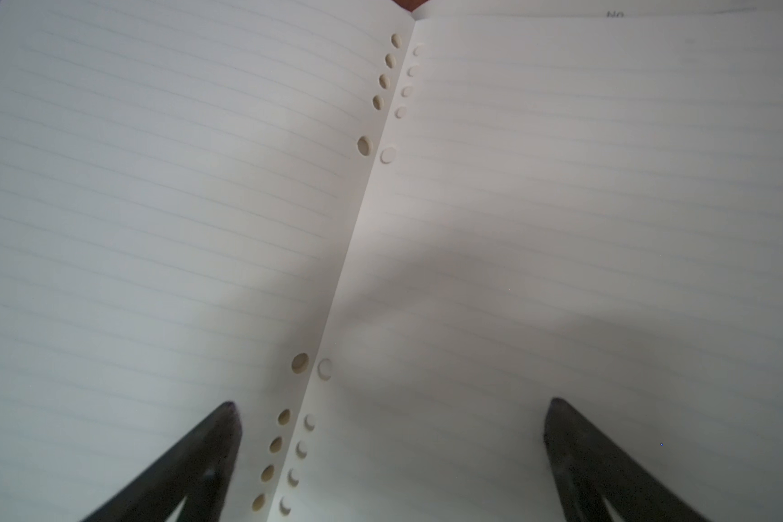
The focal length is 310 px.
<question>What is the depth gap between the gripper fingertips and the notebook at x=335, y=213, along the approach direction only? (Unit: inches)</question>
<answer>Approximately 2 inches</answer>
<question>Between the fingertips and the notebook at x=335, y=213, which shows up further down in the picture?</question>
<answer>The fingertips</answer>
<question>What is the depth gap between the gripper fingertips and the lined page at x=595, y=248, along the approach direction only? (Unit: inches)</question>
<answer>Approximately 1 inch</answer>
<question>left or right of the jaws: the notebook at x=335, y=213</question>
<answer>Left</answer>
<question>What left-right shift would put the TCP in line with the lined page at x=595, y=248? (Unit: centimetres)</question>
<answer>Right 7 centimetres</answer>
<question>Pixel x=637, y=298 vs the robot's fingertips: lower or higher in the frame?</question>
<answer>Higher</answer>
